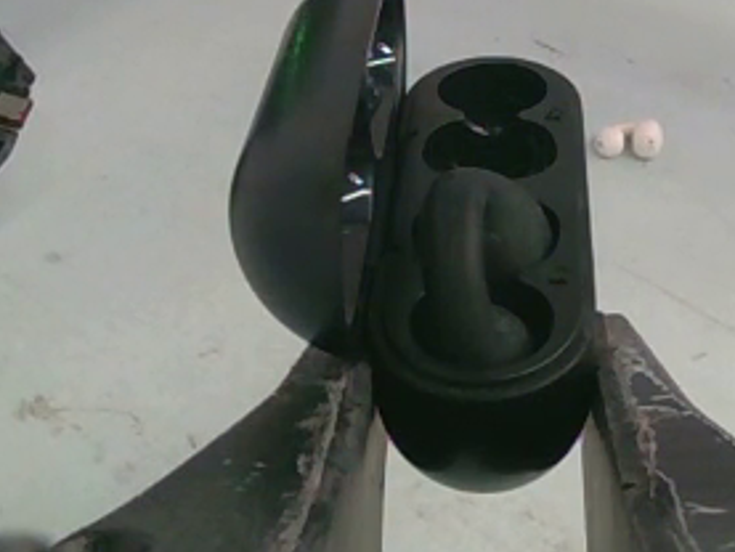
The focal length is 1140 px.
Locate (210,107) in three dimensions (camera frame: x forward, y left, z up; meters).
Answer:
(0.496, 0.065, 0.073)

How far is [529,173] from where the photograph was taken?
14.2 cm

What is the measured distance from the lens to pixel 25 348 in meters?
0.397

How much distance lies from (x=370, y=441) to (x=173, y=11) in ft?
1.557

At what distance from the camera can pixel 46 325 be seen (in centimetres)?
40.5

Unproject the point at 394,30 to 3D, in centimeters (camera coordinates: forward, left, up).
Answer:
(14.1, -0.4, 3.1)

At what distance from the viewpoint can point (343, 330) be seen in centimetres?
11.9

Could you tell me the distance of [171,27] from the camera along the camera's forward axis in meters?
0.545

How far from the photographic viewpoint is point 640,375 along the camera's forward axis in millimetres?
115

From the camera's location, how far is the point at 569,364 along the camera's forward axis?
11.5 centimetres

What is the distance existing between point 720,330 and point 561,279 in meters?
0.289

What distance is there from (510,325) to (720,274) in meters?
0.317

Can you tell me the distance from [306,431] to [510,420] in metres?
0.022

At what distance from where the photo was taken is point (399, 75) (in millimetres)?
139

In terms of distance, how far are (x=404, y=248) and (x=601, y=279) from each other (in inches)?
11.73

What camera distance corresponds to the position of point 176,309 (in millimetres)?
409

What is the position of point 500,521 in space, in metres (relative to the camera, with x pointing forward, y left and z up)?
(0.341, -0.040, -0.072)

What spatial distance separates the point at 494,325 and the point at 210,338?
28.8cm
